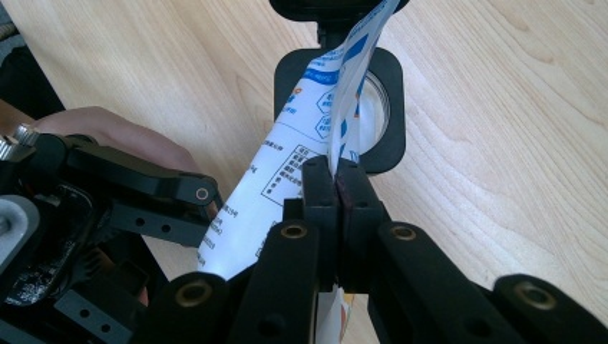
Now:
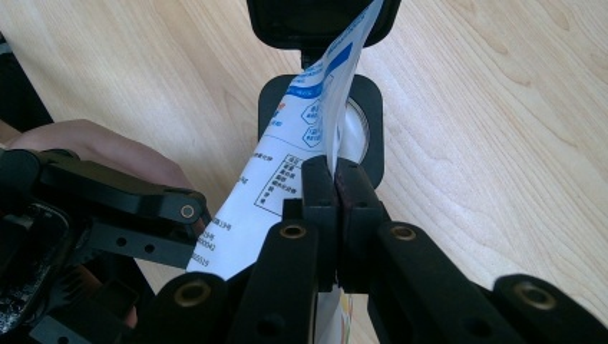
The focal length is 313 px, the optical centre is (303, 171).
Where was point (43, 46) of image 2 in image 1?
[54, 35]
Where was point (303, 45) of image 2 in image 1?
[320, 17]
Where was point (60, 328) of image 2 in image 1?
[82, 302]
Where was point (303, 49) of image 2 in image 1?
[320, 22]
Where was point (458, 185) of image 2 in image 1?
[478, 167]
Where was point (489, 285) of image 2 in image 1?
[513, 270]
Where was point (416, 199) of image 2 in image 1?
[435, 182]
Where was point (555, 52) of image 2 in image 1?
[580, 26]
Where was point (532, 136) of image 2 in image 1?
[556, 115]
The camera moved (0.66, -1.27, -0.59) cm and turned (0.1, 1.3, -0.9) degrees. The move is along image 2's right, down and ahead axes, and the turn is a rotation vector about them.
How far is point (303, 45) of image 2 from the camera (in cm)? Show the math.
In image 1: (320, 17)
Lens distortion: small
Corrected for the turn = (320, 17) rotated by (-0.1, -1.3, 0.9) degrees = (315, 18)
Shift in y = 18 - 45 = -27 px
Pixels from centre = 18 - 171 = -153 px
Depth = (focal length * move down - pixels from centre * move ahead) / shift = (313 * (-1.27) - (-153) * (-0.59)) / (-27) = (-397.51 - 90.27) / (-27) = -487.78 / (-27) = 18.1 cm
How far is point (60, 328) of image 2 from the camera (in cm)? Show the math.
In image 1: (82, 302)
Lens distortion: small
Corrected for the turn = (82, 302) rotated by (-0.1, -1.3, 0.9) degrees = (69, 301)
Shift in y = 301 - 328 = -27 px
Pixels from centre = 301 - 171 = 130 px
Depth = (focal length * move down - pixels from centre * move ahead) / shift = (313 * (-1.27) - 130 * (-0.59)) / (-27) = (-397.51 - (-76.7)) / (-27) = -320.81 / (-27) = 11.9 cm
